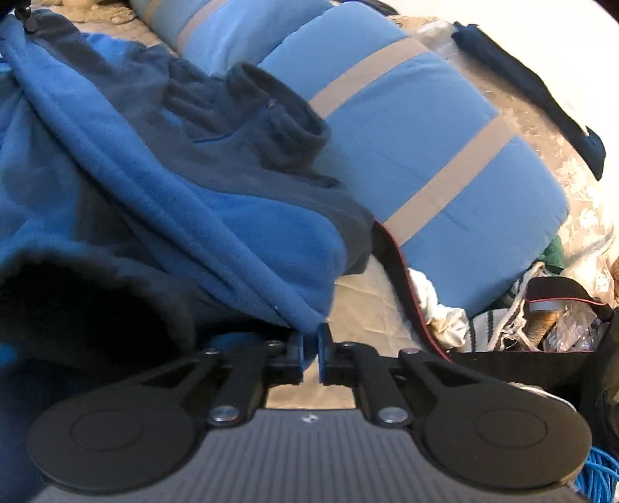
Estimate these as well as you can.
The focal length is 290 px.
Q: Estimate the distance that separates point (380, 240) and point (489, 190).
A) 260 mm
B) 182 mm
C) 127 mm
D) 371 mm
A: B
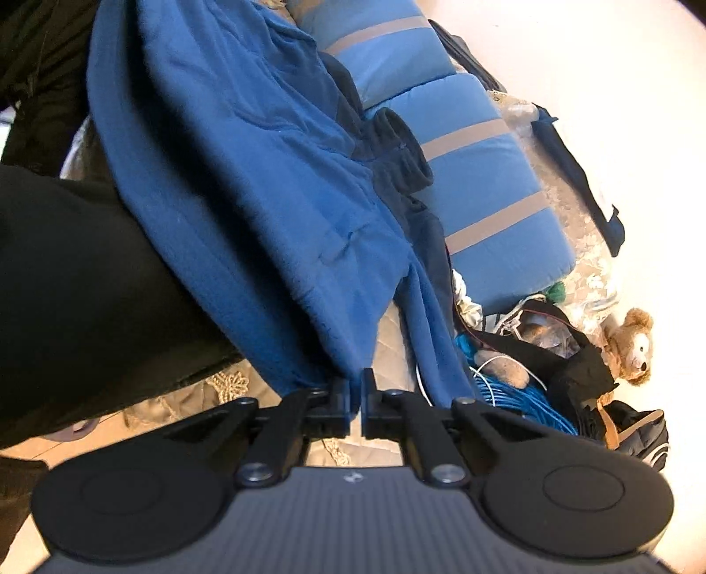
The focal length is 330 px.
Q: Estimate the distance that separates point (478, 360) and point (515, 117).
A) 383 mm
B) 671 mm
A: B
